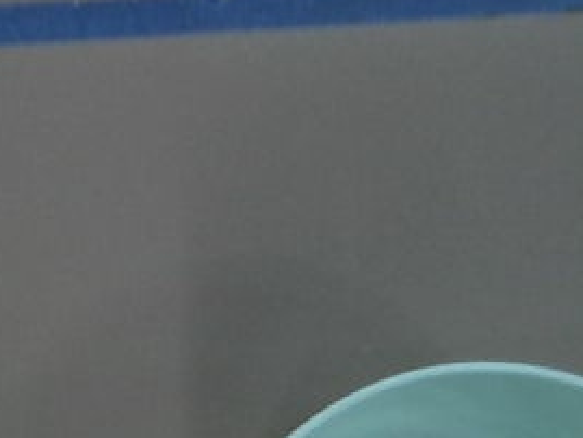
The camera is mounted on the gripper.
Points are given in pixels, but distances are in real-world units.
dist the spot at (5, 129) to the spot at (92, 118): 1.9 cm
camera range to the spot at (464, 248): 23.6 cm
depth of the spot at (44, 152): 21.5 cm
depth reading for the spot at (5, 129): 21.4 cm
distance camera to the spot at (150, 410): 21.4 cm
